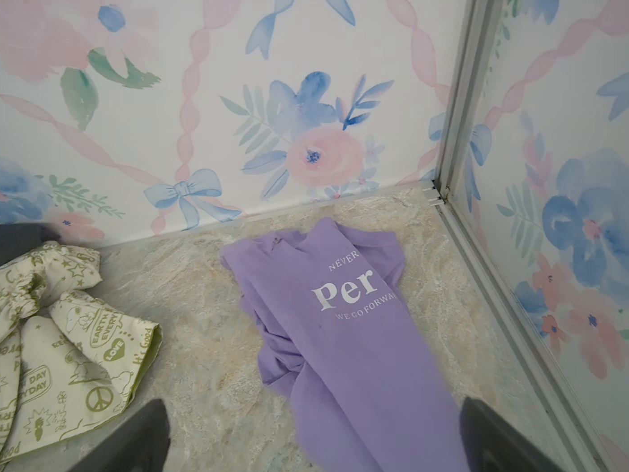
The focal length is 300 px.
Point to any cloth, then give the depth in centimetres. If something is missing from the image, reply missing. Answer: column 351, row 347, 36 cm
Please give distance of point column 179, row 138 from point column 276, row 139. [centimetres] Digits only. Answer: 16
